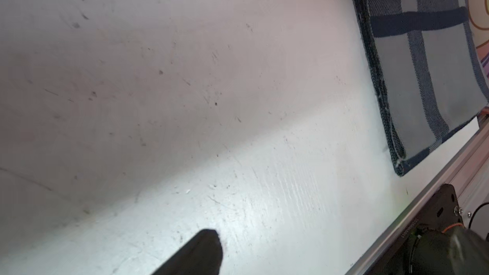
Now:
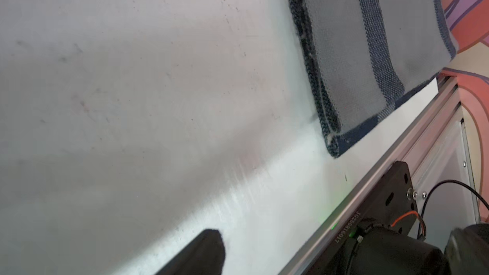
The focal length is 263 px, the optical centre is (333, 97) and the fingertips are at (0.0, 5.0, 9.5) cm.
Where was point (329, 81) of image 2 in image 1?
[398, 124]
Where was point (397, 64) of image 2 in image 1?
[443, 110]
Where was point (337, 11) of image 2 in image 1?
[401, 80]
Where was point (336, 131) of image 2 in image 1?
[402, 157]
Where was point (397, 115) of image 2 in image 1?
[444, 147]
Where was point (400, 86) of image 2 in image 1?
[445, 126]
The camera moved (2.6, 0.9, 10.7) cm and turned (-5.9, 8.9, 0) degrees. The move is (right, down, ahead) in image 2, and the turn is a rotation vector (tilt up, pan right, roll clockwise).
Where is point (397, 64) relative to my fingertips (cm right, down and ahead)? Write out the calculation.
Match in image 1: (443, 110)
Lens distortion: small, but non-square pixels can throw off triangulation
Estimated depth ≈ 23.6 cm
Right of the camera ≈ 5.7 cm
Down from the camera ≈ -2.7 cm
Offset = (right, down, depth) − fingertips = (5.7, -2.7, 23.6) − (0.0, 5.0, 9.5) = (5.7, -7.7, 14.1) cm
If I closed now, would that point be between the fingertips? no
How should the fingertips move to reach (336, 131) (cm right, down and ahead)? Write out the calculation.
Match in image 1: (402, 157)
Lens distortion: small
With the camera's turn undone = (402, 157) rotated by (5.9, -8.9, 0) degrees = (359, 128)
Shift in x = 359 − 336 = 23 px
Pixels from centre = 359 − 333 = 26 px
Depth = (focal length × move right − pixels from centre × move ahead) ÷ shift = (263 × 2.6 − 26 × 10.7) ÷ 23 = (683.8 − 278.2) ÷ 23 = 405.6 ÷ 23 = 17.6 cm
Right of the camera = (x − centre x) × depth ÷ focal length = (336 − 333) × 17.6 ÷ 263 = 0.2 cm
Down from the camera = (y − centre y) × depth ÷ focal length = (131 − 97) × 17.6 ÷ 263 = 2.3 cm
Offset = (right, down, depth) − fingertips = (0.2, 2.3, 17.6) − (0.0, 5.0, 9.5) = (0.2, -2.7, 8.1) cm
If I closed now, would that point be between the fingertips? no
